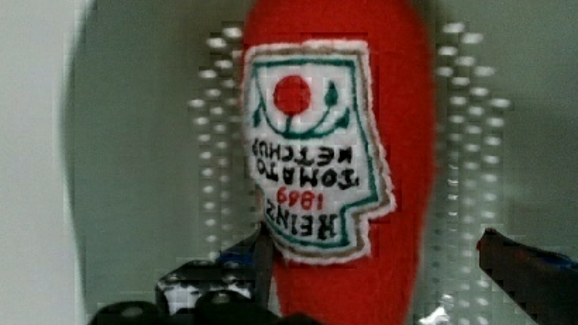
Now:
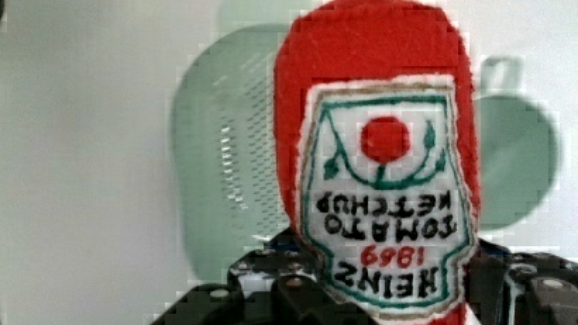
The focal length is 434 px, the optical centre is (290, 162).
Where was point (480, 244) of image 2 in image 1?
on the gripper
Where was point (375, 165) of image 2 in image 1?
moved
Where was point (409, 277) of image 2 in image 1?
moved
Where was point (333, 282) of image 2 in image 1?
moved
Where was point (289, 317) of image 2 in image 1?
on the gripper
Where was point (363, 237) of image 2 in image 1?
moved
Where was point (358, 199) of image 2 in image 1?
moved
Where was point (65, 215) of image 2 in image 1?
out of view
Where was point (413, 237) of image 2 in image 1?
moved
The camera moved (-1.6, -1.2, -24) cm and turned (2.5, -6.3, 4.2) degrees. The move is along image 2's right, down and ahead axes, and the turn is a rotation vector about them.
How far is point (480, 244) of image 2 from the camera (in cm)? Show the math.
Same point in image 1: it moves with the camera, so can't triangulate
Estimated depth: about 13.8 cm
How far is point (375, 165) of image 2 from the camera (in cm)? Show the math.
Same point in image 1: it moved, so can't triangulate
Estimated depth: about 12.3 cm
